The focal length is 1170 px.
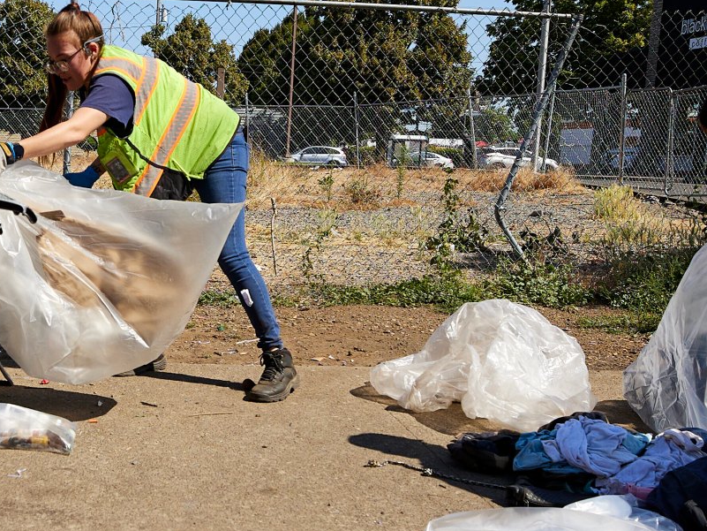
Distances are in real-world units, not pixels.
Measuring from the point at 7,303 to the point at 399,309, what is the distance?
4.01 m

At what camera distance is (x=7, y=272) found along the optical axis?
4.16m

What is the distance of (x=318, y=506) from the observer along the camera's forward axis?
3731mm

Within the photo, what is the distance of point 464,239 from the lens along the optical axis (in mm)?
9606

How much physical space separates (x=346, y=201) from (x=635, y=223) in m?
4.02

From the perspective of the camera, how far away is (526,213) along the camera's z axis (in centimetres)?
1295

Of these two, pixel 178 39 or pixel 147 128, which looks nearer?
pixel 147 128

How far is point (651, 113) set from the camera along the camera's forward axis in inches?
927

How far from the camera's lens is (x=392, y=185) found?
16.0 m

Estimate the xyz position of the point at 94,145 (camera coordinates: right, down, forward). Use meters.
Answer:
(-1.48, -0.70, 6.70)

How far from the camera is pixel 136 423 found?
14.9 feet

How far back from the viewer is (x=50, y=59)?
489 cm

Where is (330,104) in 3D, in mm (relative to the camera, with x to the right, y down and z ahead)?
(-231, -1306, 10021)

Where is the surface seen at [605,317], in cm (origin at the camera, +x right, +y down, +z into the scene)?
(152, 35, 803)

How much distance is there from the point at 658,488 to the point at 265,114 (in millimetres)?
11152

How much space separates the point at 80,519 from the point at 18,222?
1294 mm

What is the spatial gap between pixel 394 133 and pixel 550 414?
12536 millimetres

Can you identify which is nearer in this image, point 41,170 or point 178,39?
point 41,170

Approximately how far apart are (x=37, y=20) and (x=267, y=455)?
565 centimetres

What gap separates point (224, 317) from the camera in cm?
731
